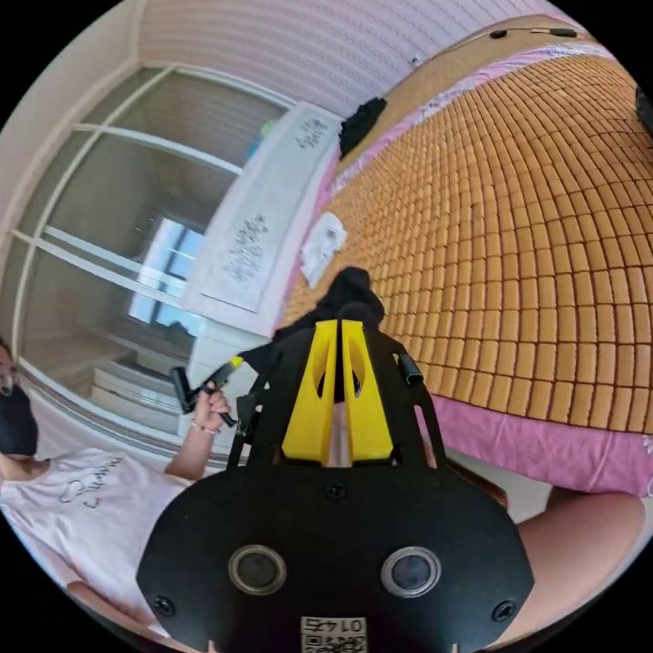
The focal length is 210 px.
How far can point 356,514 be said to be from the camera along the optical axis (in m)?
0.039

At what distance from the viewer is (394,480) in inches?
1.79

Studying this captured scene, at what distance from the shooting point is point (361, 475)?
0.047 m

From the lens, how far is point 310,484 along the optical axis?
46 millimetres

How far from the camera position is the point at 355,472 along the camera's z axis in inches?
1.90

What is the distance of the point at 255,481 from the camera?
0.046m

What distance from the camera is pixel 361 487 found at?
1.77 inches
